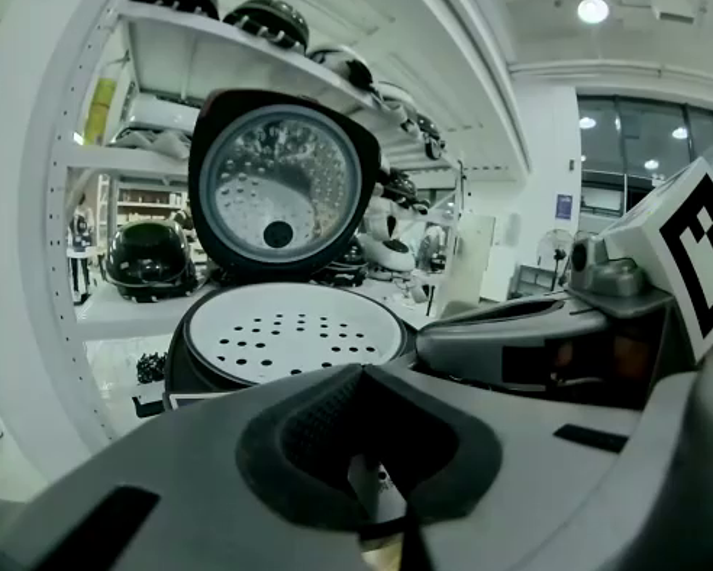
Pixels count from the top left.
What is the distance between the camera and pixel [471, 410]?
Roughly 63 mm.

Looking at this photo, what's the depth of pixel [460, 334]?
Roughly 108 mm.

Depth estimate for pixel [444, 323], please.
Roughly 129 mm.

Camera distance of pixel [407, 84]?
Roughly 1692 mm.

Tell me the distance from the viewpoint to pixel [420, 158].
Roughly 1327 mm.

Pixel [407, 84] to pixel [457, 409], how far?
Roughly 2715 mm.

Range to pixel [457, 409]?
Roughly 66 mm.

